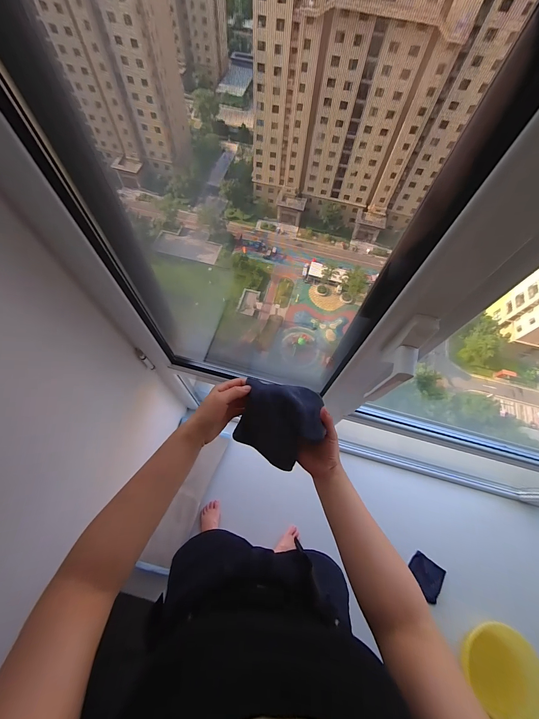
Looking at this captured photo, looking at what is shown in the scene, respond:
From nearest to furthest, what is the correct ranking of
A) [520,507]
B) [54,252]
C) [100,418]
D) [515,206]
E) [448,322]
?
[515,206] → [448,322] → [54,252] → [100,418] → [520,507]

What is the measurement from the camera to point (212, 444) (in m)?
1.33

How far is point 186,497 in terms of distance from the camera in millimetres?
1276

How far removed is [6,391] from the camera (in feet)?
1.47

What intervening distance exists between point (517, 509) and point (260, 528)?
1.34 metres

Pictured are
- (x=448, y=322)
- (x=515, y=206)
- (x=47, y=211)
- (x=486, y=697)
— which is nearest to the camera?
(x=515, y=206)

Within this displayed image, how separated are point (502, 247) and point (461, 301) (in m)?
0.08

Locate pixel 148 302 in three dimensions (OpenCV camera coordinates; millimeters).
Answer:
(-274, -130, 654)

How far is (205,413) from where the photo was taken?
42.7cm

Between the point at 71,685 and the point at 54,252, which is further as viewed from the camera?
the point at 54,252

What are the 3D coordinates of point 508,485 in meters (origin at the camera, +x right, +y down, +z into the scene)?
(1.136, 0.600, 1.373)

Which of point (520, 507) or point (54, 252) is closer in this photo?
point (54, 252)

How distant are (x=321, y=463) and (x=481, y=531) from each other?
1.78 m

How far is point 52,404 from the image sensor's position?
1.886 feet

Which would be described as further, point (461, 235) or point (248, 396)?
point (248, 396)

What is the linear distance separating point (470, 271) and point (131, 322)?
692mm

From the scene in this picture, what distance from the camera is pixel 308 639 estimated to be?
0.41 meters

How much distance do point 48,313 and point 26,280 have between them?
2.52 inches

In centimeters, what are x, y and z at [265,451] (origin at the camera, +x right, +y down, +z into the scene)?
(-0.7, 15.8, 49.7)

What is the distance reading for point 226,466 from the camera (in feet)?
4.42

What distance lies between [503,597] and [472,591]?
0.14 meters

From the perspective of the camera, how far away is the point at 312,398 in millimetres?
500

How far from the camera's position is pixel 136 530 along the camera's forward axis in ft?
1.22
